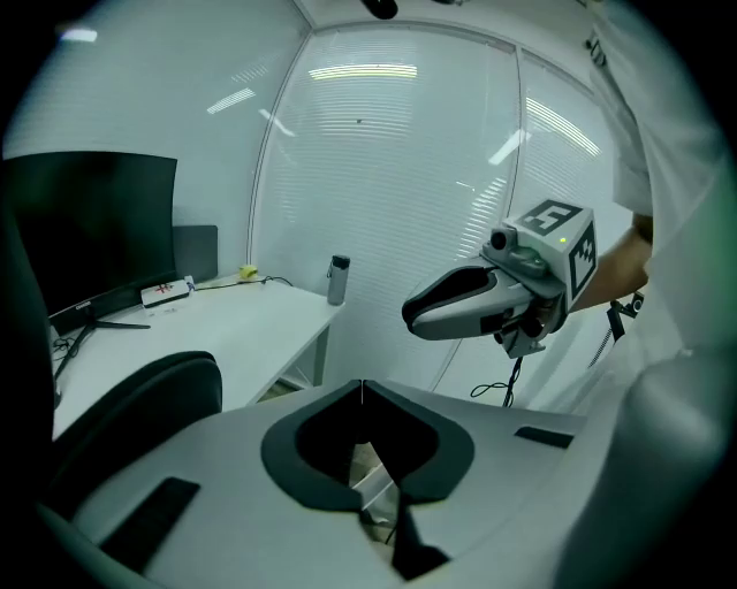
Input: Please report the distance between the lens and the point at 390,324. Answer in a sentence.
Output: The distance between the lens and the point at 390,324 is 811 mm.
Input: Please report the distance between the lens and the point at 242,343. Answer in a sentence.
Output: The distance between the lens and the point at 242,343 is 379 mm.
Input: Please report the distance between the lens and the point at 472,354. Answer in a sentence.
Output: The distance between the lens and the point at 472,354 is 768 mm.
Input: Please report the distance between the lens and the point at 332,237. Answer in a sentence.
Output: The distance between the lens and the point at 332,237 is 748 mm.
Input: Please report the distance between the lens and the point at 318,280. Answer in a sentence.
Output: The distance between the lens and the point at 318,280 is 822 mm.
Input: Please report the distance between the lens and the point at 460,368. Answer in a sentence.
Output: The distance between the lens and the point at 460,368 is 805 mm.
